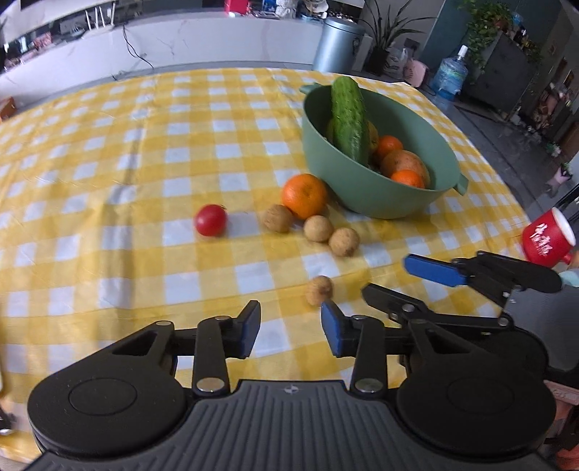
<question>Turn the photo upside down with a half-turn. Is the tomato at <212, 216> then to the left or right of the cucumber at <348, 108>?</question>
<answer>right</answer>
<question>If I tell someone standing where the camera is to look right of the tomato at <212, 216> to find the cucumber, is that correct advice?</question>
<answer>yes</answer>
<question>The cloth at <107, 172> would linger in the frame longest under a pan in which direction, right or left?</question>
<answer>left</answer>
